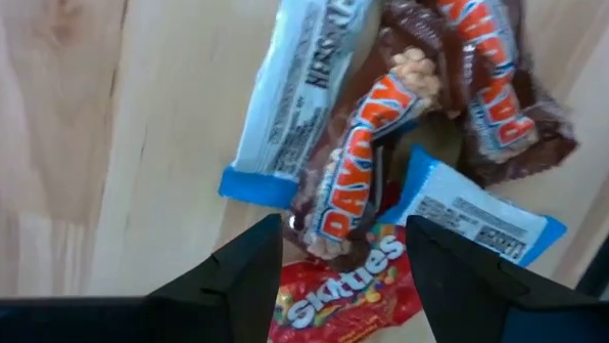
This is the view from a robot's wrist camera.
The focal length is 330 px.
how far apart the spot at (x=333, y=294) and the spot at (x=553, y=18)
I need it in mm. A rough figure will do. Answer in JSON.
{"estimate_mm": 142}
camera distance: the spot at (x=189, y=66) less than the spot at (x=245, y=250)? Answer in JSON.
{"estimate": false}
Find the depth of the spot at (x=553, y=18). I need it in mm. A rough figure will do. Answer in JSON.
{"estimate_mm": 127}
What's the depth to the spot at (x=214, y=72)? I need it in mm. A rough figure will do. Answer in JSON.
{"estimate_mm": 116}
